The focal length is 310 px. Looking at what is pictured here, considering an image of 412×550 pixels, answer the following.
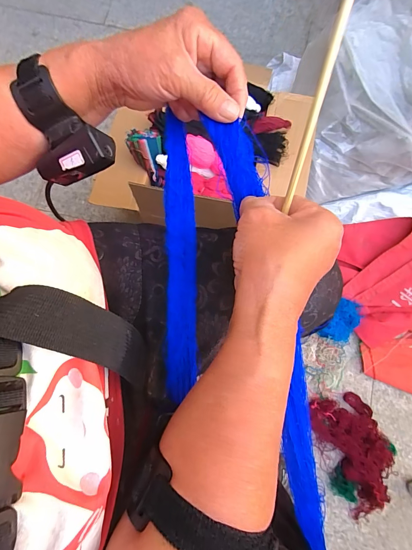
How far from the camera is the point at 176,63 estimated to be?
0.229m

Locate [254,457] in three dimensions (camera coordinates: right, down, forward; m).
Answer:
(0.025, 0.093, 0.157)

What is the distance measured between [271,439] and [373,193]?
714 millimetres

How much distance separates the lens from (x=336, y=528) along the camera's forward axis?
2.130 feet

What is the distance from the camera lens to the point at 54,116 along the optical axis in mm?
260

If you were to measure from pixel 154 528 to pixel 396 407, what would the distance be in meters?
0.737

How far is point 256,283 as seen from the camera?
18.2cm

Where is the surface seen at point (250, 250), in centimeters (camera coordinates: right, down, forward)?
(2.8, -1.5, 19.2)

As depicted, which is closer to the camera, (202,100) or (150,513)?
(150,513)

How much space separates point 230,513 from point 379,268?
2.252ft

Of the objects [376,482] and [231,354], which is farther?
[376,482]

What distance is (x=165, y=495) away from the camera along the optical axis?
0.162 metres

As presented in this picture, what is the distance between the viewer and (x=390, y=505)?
2.145 ft

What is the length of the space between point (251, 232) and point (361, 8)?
65.8 centimetres

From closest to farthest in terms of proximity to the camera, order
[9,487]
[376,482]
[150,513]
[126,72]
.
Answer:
1. [9,487]
2. [150,513]
3. [126,72]
4. [376,482]

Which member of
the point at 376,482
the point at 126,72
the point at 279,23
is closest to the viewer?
the point at 126,72

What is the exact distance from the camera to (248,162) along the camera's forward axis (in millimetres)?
264

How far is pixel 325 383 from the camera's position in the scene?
0.711 m

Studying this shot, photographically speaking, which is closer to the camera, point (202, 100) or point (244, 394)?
point (244, 394)

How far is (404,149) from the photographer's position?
1.919 feet

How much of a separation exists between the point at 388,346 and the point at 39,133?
78.2 cm

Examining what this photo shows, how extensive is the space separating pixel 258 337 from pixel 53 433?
0.129 m

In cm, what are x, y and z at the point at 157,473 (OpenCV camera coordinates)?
(-2.7, 11.1, 17.2)
